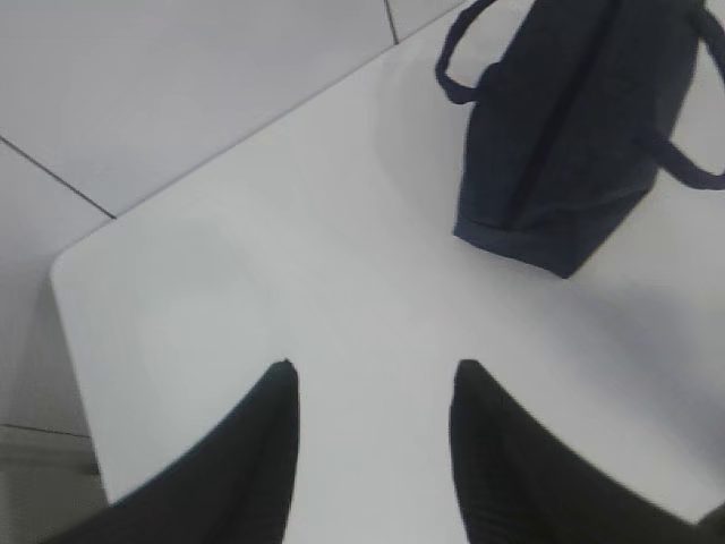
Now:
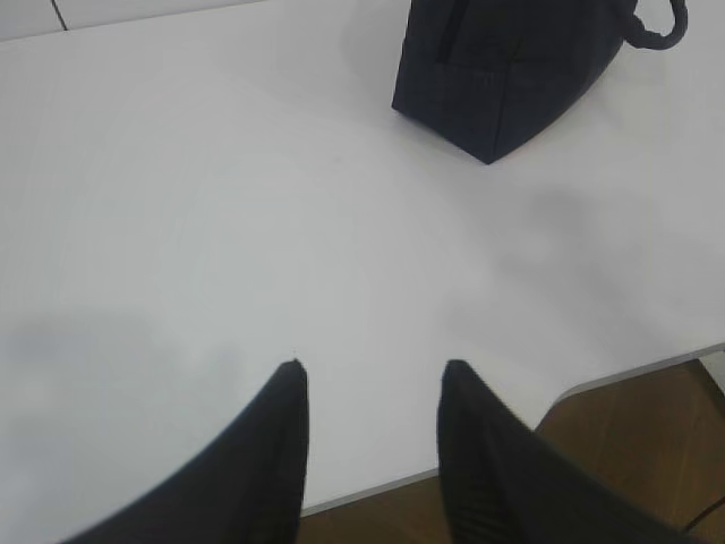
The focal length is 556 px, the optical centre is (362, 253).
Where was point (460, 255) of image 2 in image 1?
[573, 401]
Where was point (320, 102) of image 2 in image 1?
[378, 244]
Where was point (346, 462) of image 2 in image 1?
out of view
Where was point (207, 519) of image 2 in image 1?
on the gripper
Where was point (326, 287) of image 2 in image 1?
hidden
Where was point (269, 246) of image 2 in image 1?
[397, 437]
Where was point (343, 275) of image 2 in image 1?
hidden
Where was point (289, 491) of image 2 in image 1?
on the gripper
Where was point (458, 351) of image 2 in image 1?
hidden
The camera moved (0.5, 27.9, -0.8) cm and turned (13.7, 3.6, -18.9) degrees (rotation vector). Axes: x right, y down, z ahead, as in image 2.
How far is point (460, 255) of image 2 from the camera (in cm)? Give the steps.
In image 1: (573, 401)
Lens distortion: small
With the camera's turn undone = (573, 401) rotated by (-13.7, -3.6, 18.9) degrees = (469, 613)
Shift in y = 613 - 255 = 358 px
Pixels from centre = 613 - 253 = 360 px
Depth = (focal length · move down - pixels from centre · move ahead) / shift = (556 · 27.9 - 360 · (-0.8)) / 358 = (15512.4 - (-288)) / 358 = 15800.4 / 358 = 44.1 cm
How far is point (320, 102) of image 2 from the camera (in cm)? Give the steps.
In image 1: (378, 244)
Lens distortion: small
With the camera's turn undone = (378, 244) rotated by (-13.7, -3.6, 18.9) degrees = (323, 377)
Shift in y = 377 - 102 = 275 px
Pixels from centre = 377 - 253 = 124 px
Depth = (focal length · move down - pixels from centre · move ahead) / shift = (556 · 27.9 - 124 · (-0.8)) / 275 = (15512.4 - (-99.2)) / 275 = 15611.6 / 275 = 56.8 cm
